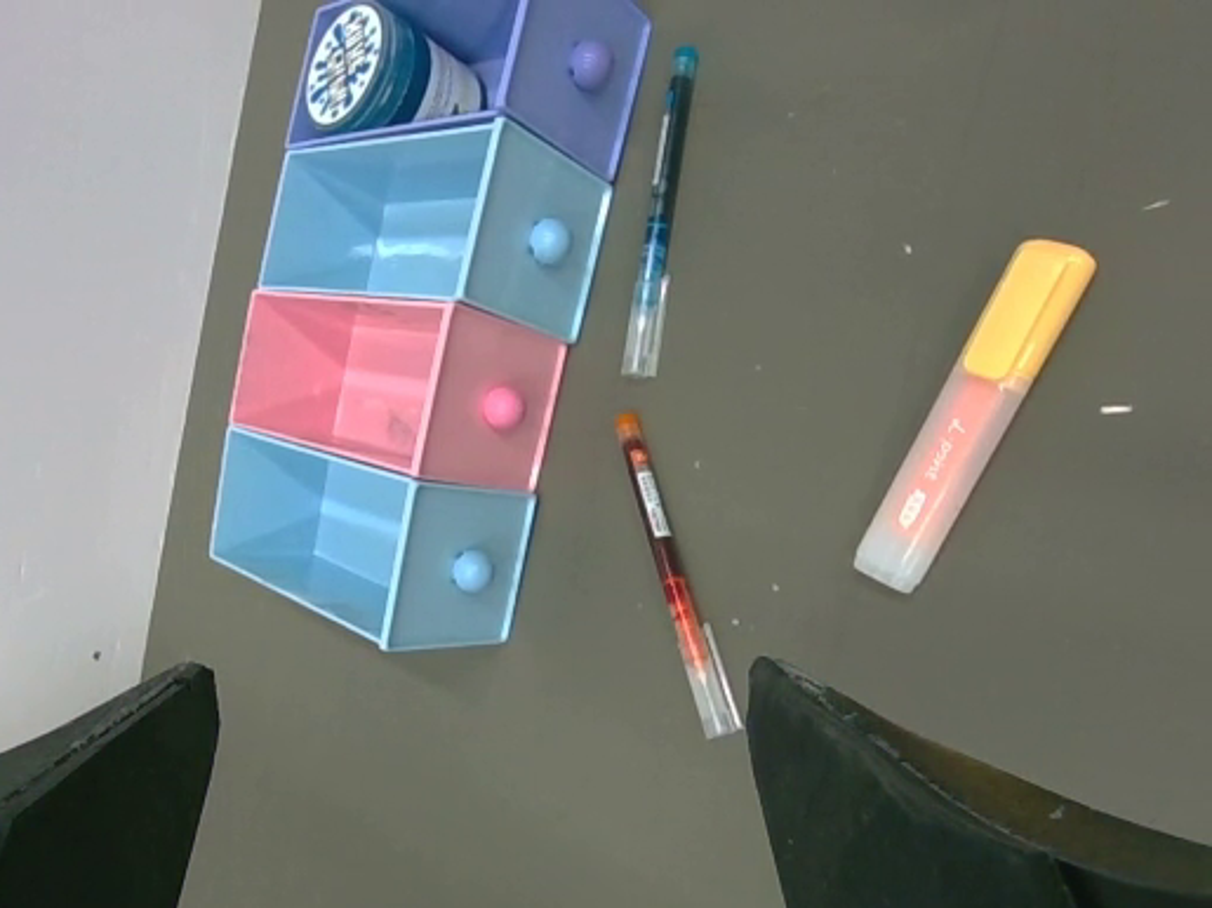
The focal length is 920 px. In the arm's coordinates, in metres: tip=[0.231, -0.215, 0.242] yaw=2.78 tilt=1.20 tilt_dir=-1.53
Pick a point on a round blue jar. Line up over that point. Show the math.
Round blue jar: at (377, 71)
Spot straight below the gripper: (968, 697)
Error right in the picture: about -0.202 m
Error up in the picture: about 0.294 m
Picture right, in the arm's axes = (cos(yaw), sin(yaw)) = (cos(2.78), sin(2.78)) = (-0.935, 0.354)
Picture up, in the arm's axes = (-sin(yaw), cos(yaw)) = (-0.354, -0.935)
Move = error right * picture right + error up * picture up = -0.202 * (-0.935, 0.354) + 0.294 * (-0.354, -0.935) = (0.085, -0.346) m
Target = tip + move = (0.231, -0.215) + (0.085, -0.346) = (0.316, -0.561) m
Length of the move = sqrt(0.085^2 + (-0.346)^2) = 0.356 m
Lined up before the move (within 0.02 m)? 0.356 >= 0.02, so no
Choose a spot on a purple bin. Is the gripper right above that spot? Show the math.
Purple bin: at (556, 64)
Spot straight below the gripper: (968, 697)
Error right in the picture: about -0.114 m
Error up in the picture: about 0.263 m
Picture right, in the arm's axes = (cos(yaw), sin(yaw)) = (cos(2.78), sin(2.78)) = (-0.935, 0.354)
Picture up, in the arm's axes = (-sin(yaw), cos(yaw)) = (-0.354, -0.935)
Move = error right * picture right + error up * picture up = -0.114 * (-0.935, 0.354) + 0.263 * (-0.354, -0.935) = (0.013, -0.286) m
Target = tip + move = (0.231, -0.215) + (0.013, -0.286) = (0.244, -0.501) m
Length of the move = sqrt(0.013^2 + (-0.286)^2) = 0.286 m
Lined up (within 0.02 m)? 0.286 >= 0.02, so no
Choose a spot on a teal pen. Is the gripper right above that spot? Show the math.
Teal pen: at (650, 304)
Spot straight below the gripper: (968, 697)
Error right in the picture: about -0.108 m
Error up in the picture: about 0.170 m
Picture right, in the arm's axes = (cos(yaw), sin(yaw)) = (cos(2.78), sin(2.78)) = (-0.935, 0.354)
Picture up, in the arm's axes = (-sin(yaw), cos(yaw)) = (-0.354, -0.935)
Move = error right * picture right + error up * picture up = -0.108 * (-0.935, 0.354) + 0.170 * (-0.354, -0.935) = (0.041, -0.197) m
Target = tip + move = (0.231, -0.215) + (0.041, -0.197) = (0.272, -0.412) m
Length of the move = sqrt(0.041^2 + (-0.197)^2) = 0.201 m
Lined up (within 0.02 m)? 0.201 >= 0.02, so no
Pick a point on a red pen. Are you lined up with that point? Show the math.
Red pen: at (697, 645)
Spot straight below the gripper: (968, 697)
Error right in the picture: about -0.095 m
Error up in the picture: about 0.023 m
Picture right, in the arm's axes = (cos(yaw), sin(yaw)) = (cos(2.78), sin(2.78)) = (-0.935, 0.354)
Picture up, in the arm's axes = (-sin(yaw), cos(yaw)) = (-0.354, -0.935)
Move = error right * picture right + error up * picture up = -0.095 * (-0.935, 0.354) + 0.023 * (-0.354, -0.935) = (0.081, -0.055) m
Target = tip + move = (0.231, -0.215) + (0.081, -0.055) = (0.312, -0.270) m
Length of the move = sqrt(0.081^2 + (-0.055)^2) = 0.098 m
Lined up (within 0.02 m)? 0.098 >= 0.02, so no
